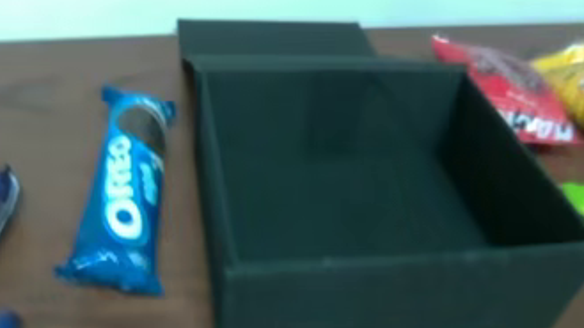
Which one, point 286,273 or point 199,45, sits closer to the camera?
point 286,273

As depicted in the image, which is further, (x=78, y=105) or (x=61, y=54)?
(x=61, y=54)

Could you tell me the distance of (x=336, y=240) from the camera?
0.384m

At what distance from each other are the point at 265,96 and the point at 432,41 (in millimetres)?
260

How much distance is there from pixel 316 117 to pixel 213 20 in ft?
0.826

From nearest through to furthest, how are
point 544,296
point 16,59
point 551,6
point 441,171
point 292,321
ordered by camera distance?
1. point 292,321
2. point 544,296
3. point 441,171
4. point 16,59
5. point 551,6

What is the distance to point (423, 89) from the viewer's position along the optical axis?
0.438m

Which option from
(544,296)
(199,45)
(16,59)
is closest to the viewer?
(544,296)

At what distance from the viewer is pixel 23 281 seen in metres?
0.331

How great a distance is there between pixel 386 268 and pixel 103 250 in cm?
15.4

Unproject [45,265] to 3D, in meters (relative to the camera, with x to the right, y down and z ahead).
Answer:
(-0.150, 0.061, 0.342)

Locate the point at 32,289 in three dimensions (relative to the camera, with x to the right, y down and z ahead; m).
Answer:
(-0.151, 0.073, 0.327)

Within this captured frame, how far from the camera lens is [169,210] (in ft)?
1.289

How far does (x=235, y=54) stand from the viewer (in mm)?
568

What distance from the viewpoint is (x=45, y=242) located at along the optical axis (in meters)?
0.356

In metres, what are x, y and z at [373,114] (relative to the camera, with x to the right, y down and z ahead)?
(0.061, -0.036, 0.438)

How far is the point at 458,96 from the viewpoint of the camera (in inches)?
17.52

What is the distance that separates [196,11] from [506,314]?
45.0 cm

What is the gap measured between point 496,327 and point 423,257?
9.7cm

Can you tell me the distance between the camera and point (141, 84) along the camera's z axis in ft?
1.682

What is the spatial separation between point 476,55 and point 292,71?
230mm

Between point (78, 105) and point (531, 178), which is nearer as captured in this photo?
point (531, 178)

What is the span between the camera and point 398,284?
10.92 inches
